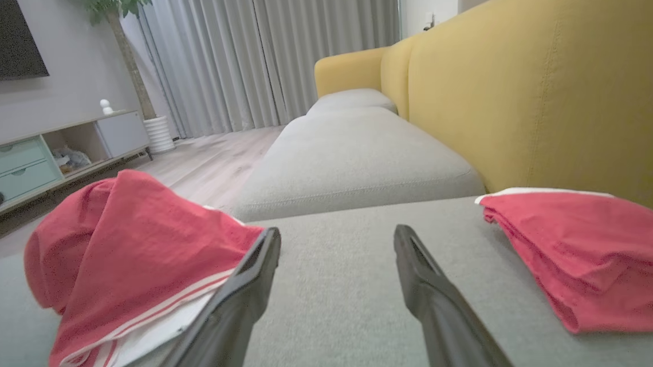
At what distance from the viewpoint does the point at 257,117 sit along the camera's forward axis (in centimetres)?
373.7

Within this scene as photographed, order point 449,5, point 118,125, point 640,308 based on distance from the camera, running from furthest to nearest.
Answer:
point 118,125 → point 449,5 → point 640,308

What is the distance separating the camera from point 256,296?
8.1cm

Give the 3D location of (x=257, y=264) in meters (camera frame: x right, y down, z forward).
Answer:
(-0.022, 0.025, 0.087)

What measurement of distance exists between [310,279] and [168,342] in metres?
0.125

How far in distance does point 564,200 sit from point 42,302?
18.54 inches

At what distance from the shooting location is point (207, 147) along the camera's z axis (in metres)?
3.056

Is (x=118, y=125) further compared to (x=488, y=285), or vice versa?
(x=118, y=125)

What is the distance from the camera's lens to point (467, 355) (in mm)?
56

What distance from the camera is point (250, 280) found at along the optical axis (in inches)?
3.13

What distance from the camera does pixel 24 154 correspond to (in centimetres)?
173.6

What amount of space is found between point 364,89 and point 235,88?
6.014ft

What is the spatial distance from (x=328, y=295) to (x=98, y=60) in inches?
141.96

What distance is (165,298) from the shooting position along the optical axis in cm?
25.0

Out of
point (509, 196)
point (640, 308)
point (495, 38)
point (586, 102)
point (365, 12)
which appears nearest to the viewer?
point (640, 308)

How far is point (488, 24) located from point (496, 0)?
0.086m

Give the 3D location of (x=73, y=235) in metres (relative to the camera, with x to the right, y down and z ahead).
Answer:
(-0.209, 0.042, 0.229)

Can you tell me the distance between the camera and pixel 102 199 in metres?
0.254

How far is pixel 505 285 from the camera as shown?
0.221 metres

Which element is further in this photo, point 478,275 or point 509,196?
point 509,196

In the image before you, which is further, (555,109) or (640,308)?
(555,109)

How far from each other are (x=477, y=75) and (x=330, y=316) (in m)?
0.652

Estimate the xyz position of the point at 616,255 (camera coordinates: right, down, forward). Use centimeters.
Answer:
(20.2, 4.9, 18.0)
